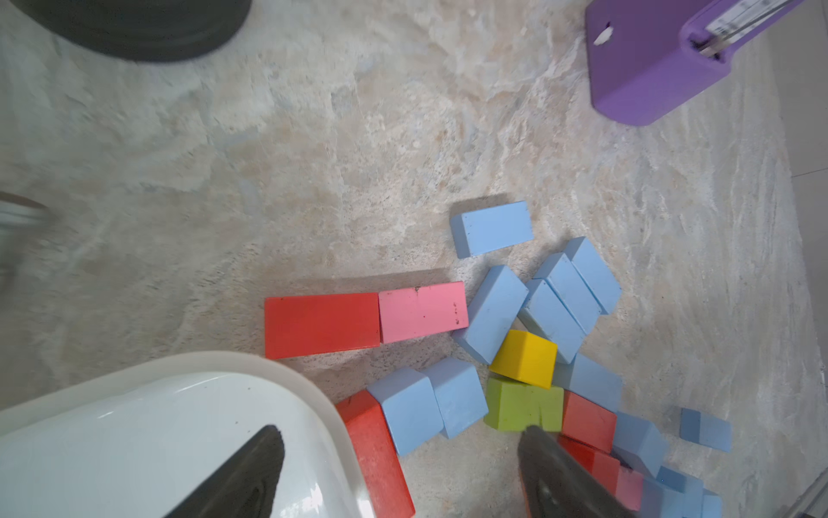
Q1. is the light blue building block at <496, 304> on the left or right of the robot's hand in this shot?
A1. right

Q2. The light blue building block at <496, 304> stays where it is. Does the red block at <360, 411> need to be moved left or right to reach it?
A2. right

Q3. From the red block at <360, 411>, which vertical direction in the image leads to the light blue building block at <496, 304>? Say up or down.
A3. up

